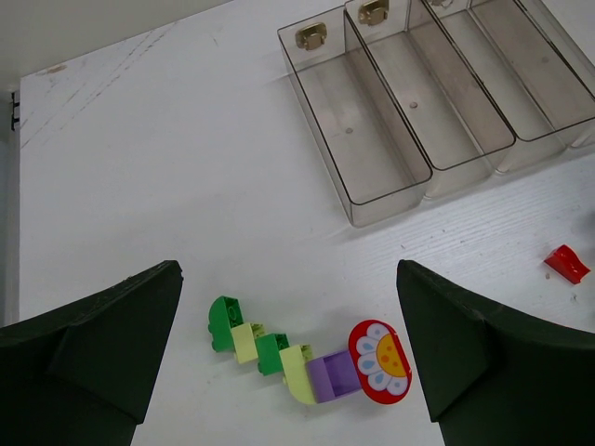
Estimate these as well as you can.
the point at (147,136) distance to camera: 17.9 inches.
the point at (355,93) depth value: 16.9 inches.
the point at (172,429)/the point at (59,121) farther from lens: The point at (59,121).
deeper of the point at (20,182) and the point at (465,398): The point at (20,182).
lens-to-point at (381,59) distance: 17.3 inches.
